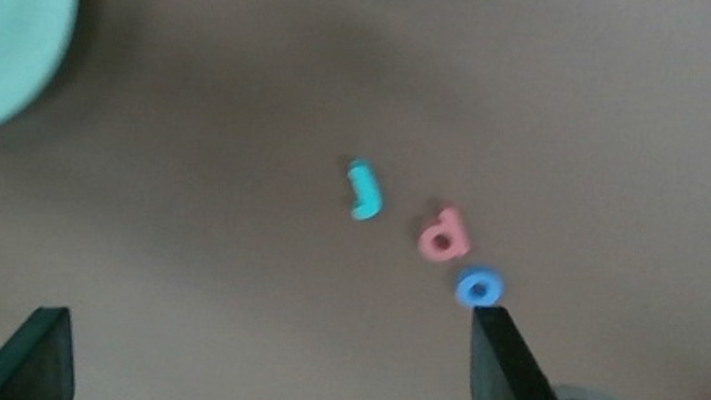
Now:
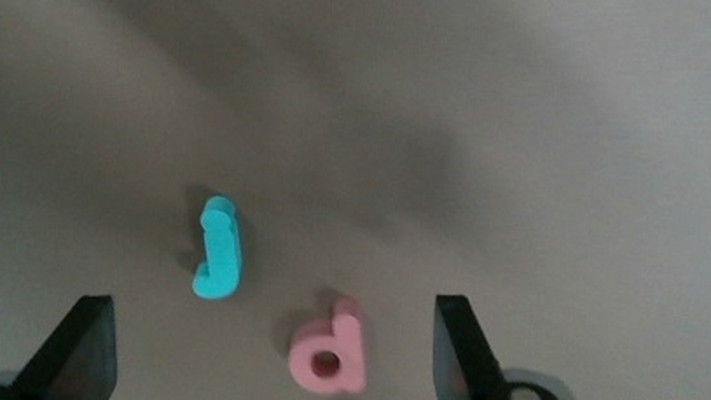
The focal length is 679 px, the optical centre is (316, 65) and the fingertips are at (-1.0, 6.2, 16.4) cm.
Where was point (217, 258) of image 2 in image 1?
[364, 194]
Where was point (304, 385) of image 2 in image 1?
[432, 259]
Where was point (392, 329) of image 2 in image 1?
[478, 212]
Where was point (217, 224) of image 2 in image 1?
[360, 175]
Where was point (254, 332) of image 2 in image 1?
[395, 233]
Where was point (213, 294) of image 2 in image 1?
[366, 215]
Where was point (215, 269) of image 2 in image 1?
[364, 201]
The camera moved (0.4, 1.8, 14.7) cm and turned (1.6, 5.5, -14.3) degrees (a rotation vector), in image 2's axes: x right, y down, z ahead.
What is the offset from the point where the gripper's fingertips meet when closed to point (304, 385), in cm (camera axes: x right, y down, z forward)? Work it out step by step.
Match in image 1: (432, 259)
Lens distortion: small
With the camera's turn undone = (432, 259) rotated by (-1.6, -5.5, 14.3) degrees = (314, 292)
Disparity in y = 292 − 385 = -93 px
Pixels from centre = 292 − 65 = 227 px
Depth = (focal length × move down − pixels from centre × move ahead) / disparity = (679 × 1.8 − 227 × 14.7) / (-93) = (1222.2 − 3336.9) / (-93) = -2114.7 / (-93) = 22.7 cm
Right of the camera = (x − centre x) × depth / focal length = (304 − 316) × 22.7 / 679 = -0.4 cm
Down from the camera = (y − centre y) × depth / focal length = (385 − 65) × 22.7 / 679 = 10.7 cm
Offset = (right, down, depth) − fingertips = (-0.4, 10.7, 22.7) − (-1.0, 6.2, 16.4) = (0.6, 4.5, 6.3) cm
Between the fingers? no
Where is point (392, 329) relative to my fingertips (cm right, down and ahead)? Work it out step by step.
Match in image 1: (478, 212)
Lens distortion: small
With the camera's turn undone = (478, 212) rotated by (-1.6, -5.5, 14.3) degrees = (369, 257)
Disparity in y = 257 − 329 = -72 px
Pixels from centre = 257 − 65 = 192 px
Depth = (focal length × move down − pixels from centre × move ahead) / disparity = (679 × 1.8 − 192 × 14.7) / (-72) = (1222.2 − 2822.4) / (-72) = -1600.2 / (-72) = 22.2 cm
Right of the camera = (x − centre x) × depth / focal length = (392 − 316) × 22.2 / 679 = 2.5 cm
Down from the camera = (y − centre y) × depth / focal length = (329 − 65) × 22.2 / 679 = 8.6 cm
Offset = (right, down, depth) − fingertips = (2.5, 8.6, 22.2) − (-1.0, 6.2, 16.4) = (3.5, 2.4, 5.8) cm
Between the fingers? no
